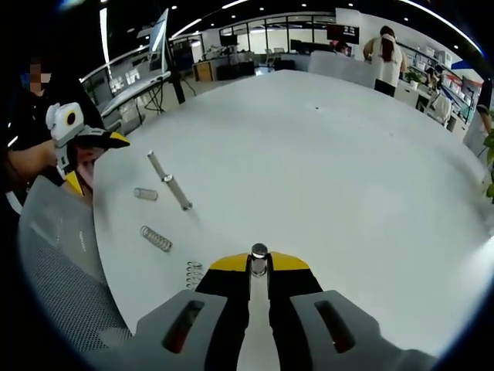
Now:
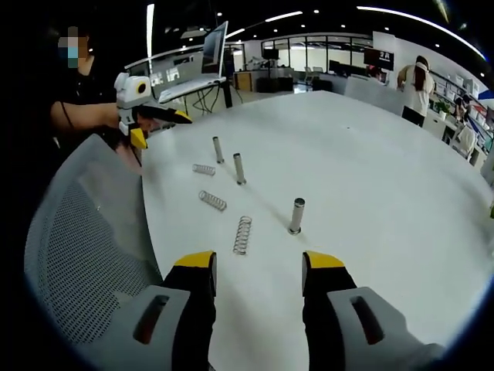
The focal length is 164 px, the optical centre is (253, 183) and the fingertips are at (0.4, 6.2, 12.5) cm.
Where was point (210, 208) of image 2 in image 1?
[154, 248]
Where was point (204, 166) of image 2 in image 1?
[146, 190]
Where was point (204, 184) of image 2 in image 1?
[147, 213]
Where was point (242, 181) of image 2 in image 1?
[187, 205]
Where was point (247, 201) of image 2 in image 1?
[195, 233]
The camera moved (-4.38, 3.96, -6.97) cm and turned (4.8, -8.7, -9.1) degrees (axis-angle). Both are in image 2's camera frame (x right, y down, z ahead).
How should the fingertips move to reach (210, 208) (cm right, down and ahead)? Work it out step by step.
Match in image 1: (154, 248)
Lens distortion: too large to triangulate
Estimated depth ≈ 25.3 cm
Right of the camera ≈ -6.8 cm
Down from the camera ≈ 4.0 cm
Offset = (right, down, depth) - fingertips = (-6.8, 4.0, 25.3) - (0.4, 6.2, 12.5) = (-7.2, -2.2, 12.8) cm
Would closing now pinch that exact spot? no
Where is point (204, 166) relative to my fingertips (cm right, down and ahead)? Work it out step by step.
Match in image 1: (146, 190)
Lens distortion: too large to triangulate
Estimated depth ≈ 32.9 cm
Right of the camera ≈ -10.0 cm
Down from the camera ≈ -3.5 cm
Offset = (right, down, depth) - fingertips = (-10.0, -3.5, 32.9) - (0.4, 6.2, 12.5) = (-10.4, -9.7, 20.4) cm
Would closing now pinch that exact spot? no
